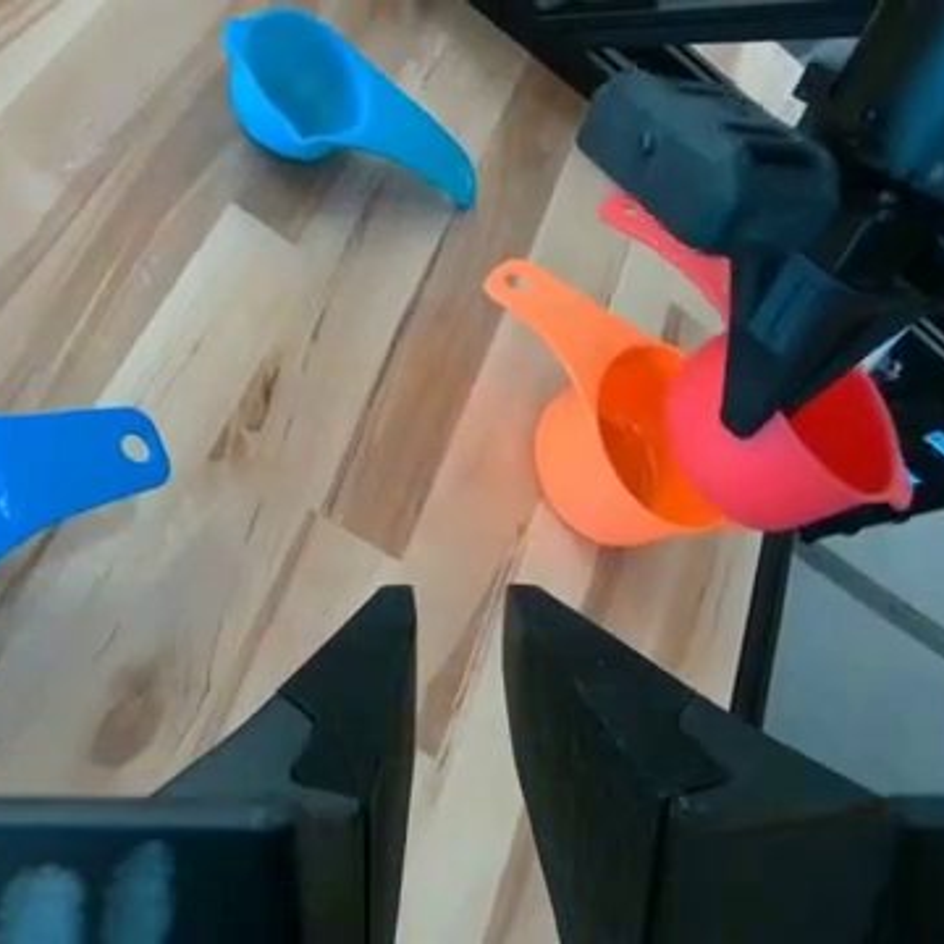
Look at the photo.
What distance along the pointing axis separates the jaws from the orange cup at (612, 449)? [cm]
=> The orange cup at (612, 449) is 24.6 centimetres ahead.
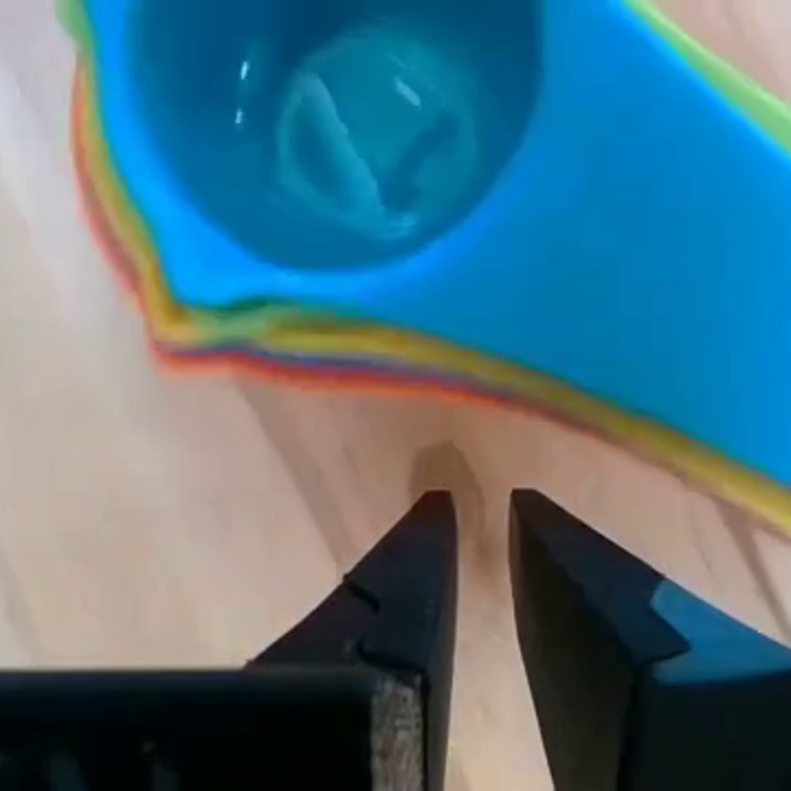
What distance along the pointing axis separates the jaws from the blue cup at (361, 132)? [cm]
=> The blue cup at (361, 132) is 1.9 centimetres ahead.
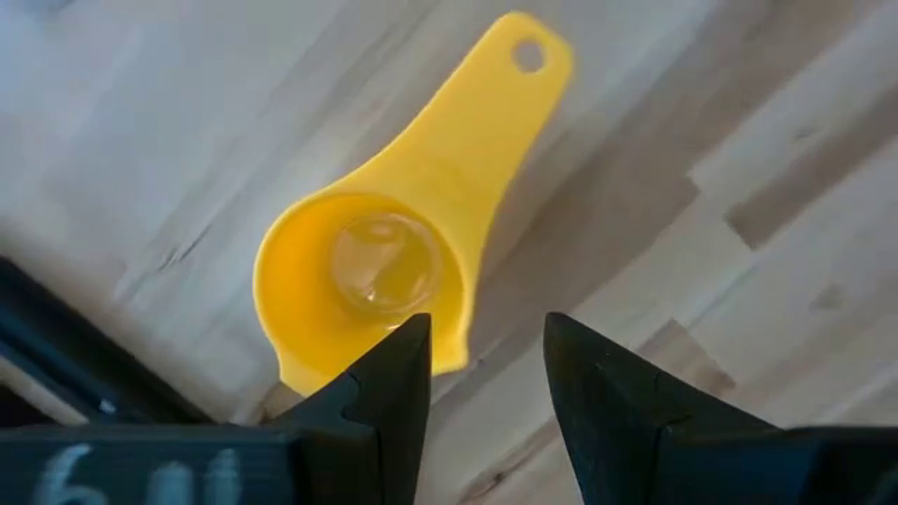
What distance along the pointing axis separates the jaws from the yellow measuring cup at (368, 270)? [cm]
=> The yellow measuring cup at (368, 270) is 7.4 centimetres ahead.
